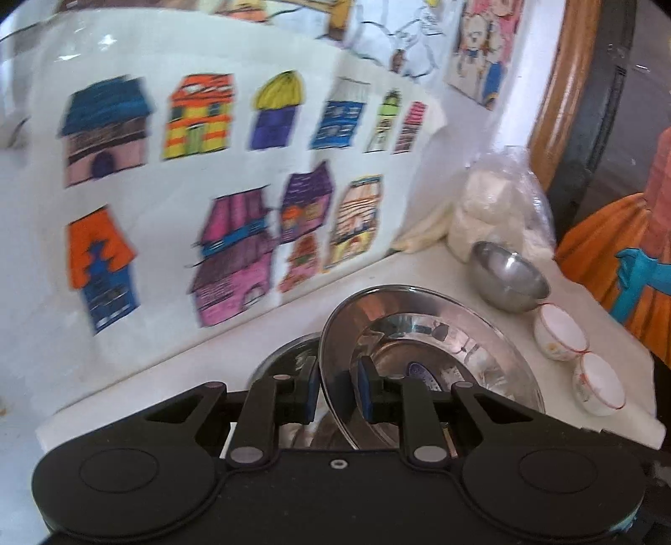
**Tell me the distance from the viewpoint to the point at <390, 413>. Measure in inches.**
4.0 in

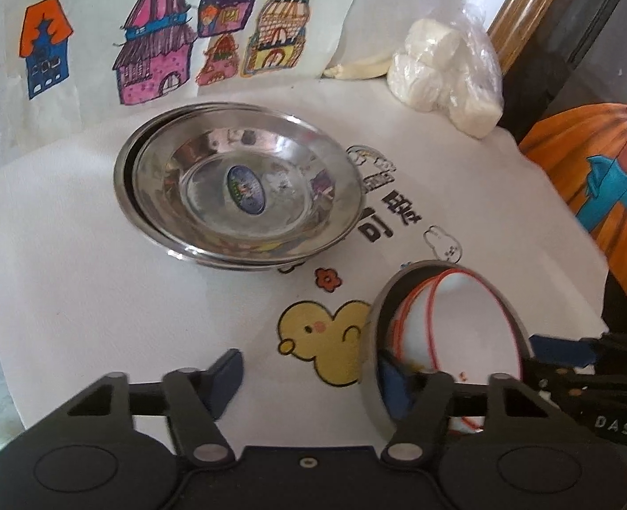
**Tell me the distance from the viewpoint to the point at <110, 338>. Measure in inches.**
5.9 in

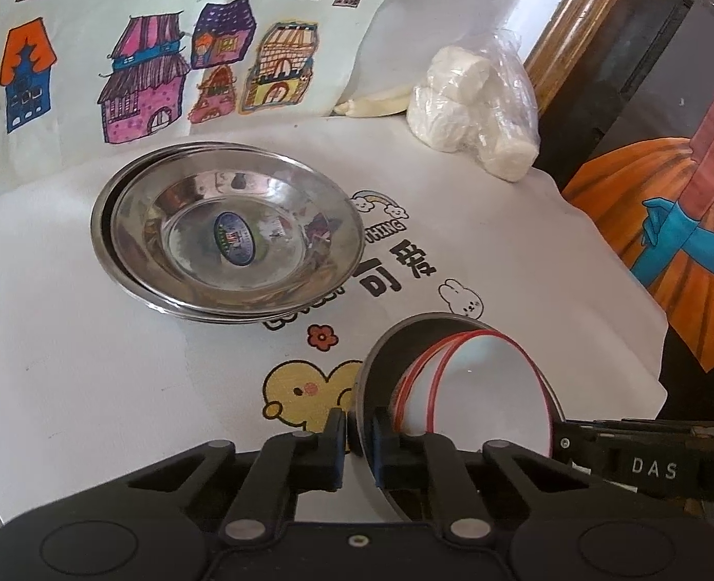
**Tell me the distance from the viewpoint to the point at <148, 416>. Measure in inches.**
6.1 in

